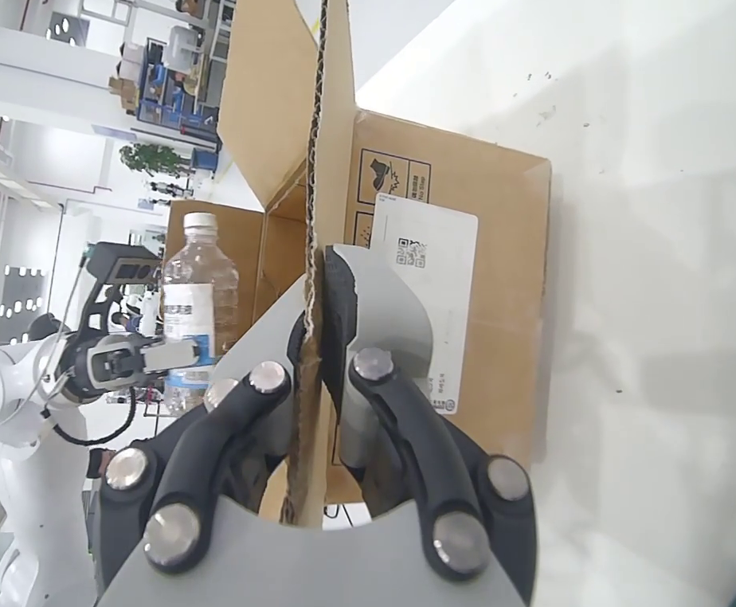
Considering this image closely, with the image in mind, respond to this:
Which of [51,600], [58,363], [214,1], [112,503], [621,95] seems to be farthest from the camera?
[214,1]

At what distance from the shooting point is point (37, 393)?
0.33 metres

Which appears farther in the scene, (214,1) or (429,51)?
(214,1)

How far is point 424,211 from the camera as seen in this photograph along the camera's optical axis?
208 millimetres

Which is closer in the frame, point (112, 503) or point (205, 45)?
point (112, 503)

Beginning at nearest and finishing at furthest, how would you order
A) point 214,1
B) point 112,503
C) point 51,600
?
point 112,503 < point 51,600 < point 214,1

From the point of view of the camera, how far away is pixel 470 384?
23.0 centimetres

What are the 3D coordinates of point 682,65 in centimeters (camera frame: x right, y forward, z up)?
(19.5, 22.7, 14.6)

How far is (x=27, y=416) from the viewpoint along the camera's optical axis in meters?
0.35

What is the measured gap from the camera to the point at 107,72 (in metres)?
4.22

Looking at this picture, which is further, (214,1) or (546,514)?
(214,1)

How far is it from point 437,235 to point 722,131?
0.566ft

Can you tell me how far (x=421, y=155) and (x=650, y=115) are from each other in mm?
164

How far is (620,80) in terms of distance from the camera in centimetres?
26.0

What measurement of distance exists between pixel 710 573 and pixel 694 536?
0.02 m

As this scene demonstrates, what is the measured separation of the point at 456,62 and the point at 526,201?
10.65 inches

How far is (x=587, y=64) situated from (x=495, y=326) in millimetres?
221

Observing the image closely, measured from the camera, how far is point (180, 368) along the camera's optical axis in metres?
0.32

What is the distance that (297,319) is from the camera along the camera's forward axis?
4.06 inches

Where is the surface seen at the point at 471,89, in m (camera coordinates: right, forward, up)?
(0.109, 0.392, 0.226)

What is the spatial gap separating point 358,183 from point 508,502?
0.508ft

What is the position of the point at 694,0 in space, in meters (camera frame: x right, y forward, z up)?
(0.204, 0.217, 0.185)

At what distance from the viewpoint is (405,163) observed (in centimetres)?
20.2
